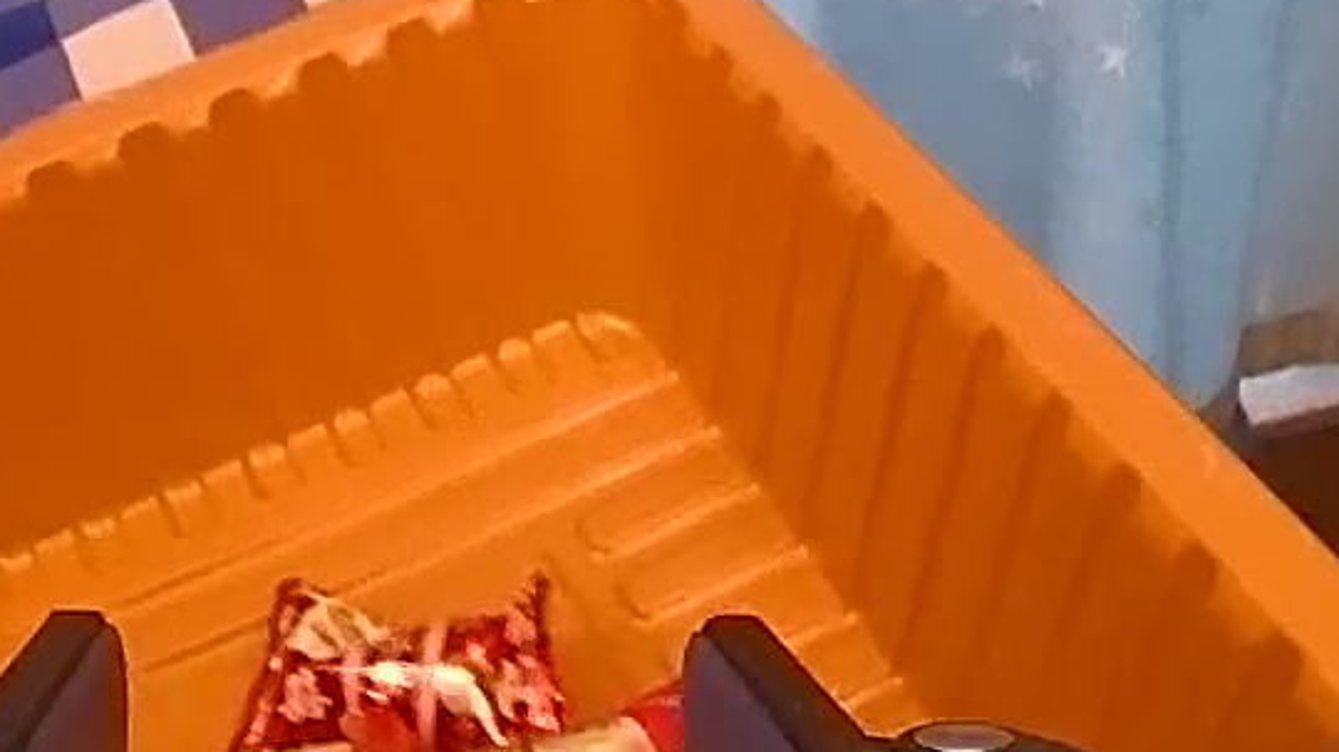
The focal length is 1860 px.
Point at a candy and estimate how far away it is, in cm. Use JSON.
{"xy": [358, 693], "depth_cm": 26.4}
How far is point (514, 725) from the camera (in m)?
0.254
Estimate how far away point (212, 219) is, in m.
0.313
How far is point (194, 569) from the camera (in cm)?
31.0
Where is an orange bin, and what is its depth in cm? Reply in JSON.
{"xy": [524, 256], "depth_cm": 33.0}
